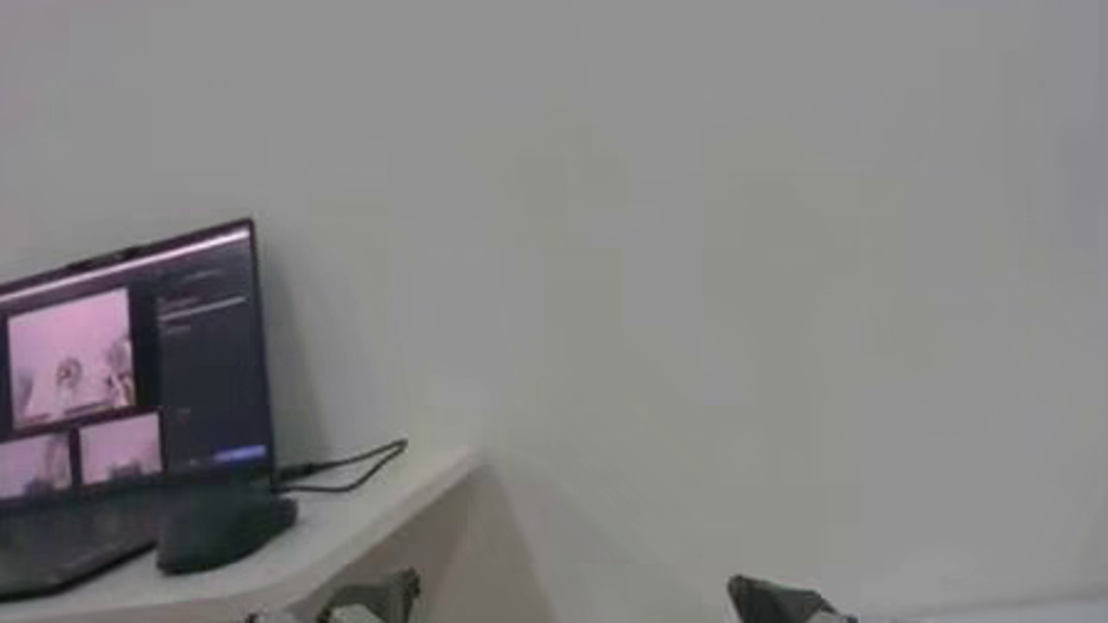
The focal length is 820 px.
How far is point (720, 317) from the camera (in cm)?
69.1
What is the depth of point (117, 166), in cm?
80.4
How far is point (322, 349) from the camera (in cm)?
77.9
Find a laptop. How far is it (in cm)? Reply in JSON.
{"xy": [117, 342], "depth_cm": 78.5}
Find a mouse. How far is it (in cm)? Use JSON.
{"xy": [211, 537], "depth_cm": 48.9}
